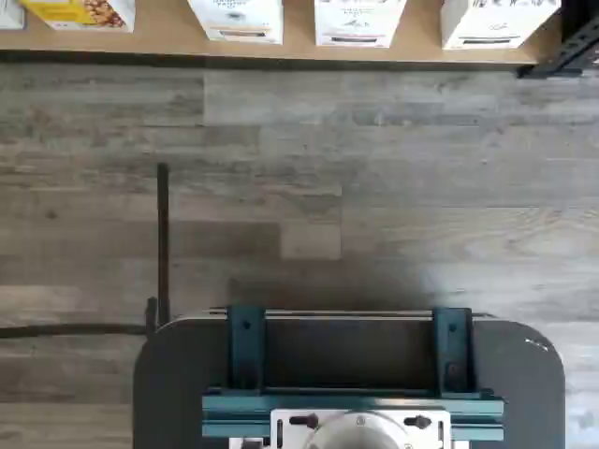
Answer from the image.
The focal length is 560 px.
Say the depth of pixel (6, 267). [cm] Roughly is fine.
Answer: 101 cm
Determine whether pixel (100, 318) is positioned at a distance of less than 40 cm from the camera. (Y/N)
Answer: N
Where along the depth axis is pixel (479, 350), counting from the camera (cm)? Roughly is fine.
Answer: 64 cm
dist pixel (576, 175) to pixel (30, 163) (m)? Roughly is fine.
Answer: 0.96 m
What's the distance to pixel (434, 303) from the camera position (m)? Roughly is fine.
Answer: 0.98 m
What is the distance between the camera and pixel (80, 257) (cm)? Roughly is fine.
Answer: 100 cm
